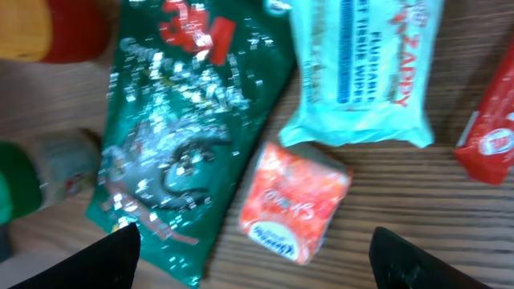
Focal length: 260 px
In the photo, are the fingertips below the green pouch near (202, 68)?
yes
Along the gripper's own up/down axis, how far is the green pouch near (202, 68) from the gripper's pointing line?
up 4cm
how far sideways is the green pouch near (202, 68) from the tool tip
left 4cm
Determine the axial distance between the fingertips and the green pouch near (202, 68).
11cm
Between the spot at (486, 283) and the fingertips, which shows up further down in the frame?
the spot at (486, 283)
